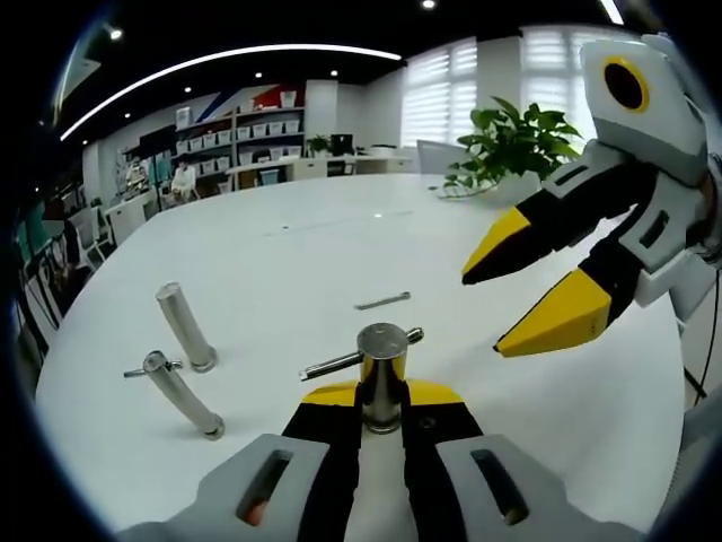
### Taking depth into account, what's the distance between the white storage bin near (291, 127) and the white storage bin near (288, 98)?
65.4 cm

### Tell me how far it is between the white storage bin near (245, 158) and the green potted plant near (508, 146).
471.0 cm

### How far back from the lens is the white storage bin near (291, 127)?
385.8 cm

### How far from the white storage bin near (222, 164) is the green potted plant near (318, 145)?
239.6 cm

